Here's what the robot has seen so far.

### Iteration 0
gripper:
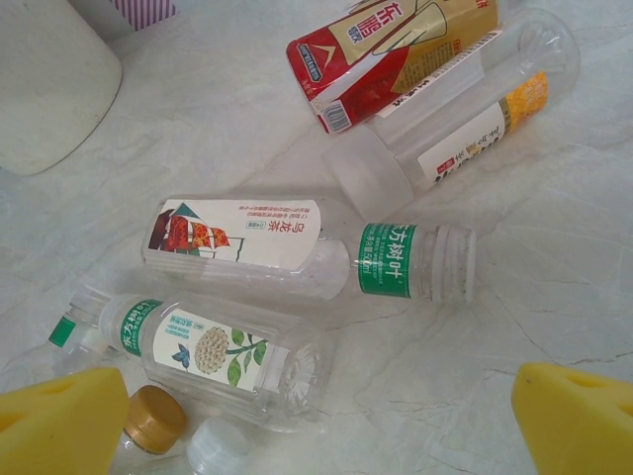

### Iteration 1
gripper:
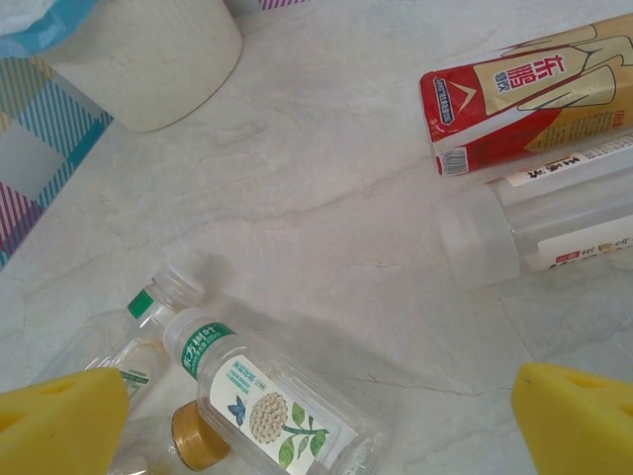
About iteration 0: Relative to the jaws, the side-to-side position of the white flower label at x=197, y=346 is 6.4 cm left.
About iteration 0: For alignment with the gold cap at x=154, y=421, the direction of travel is left.
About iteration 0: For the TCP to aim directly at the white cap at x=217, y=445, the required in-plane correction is 5.1 cm left and 11.4 cm down.
